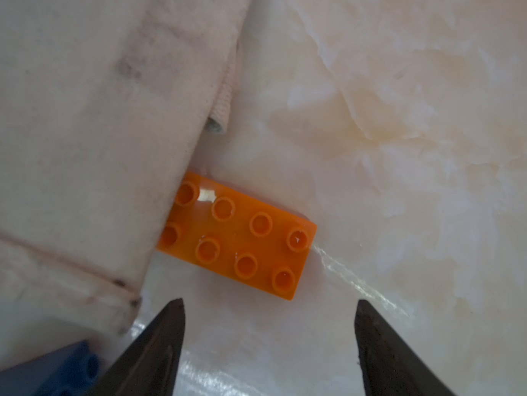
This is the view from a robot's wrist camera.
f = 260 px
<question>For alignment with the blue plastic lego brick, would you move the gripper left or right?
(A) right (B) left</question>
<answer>(B)</answer>
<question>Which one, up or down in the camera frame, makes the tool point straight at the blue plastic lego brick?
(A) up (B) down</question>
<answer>(B)</answer>
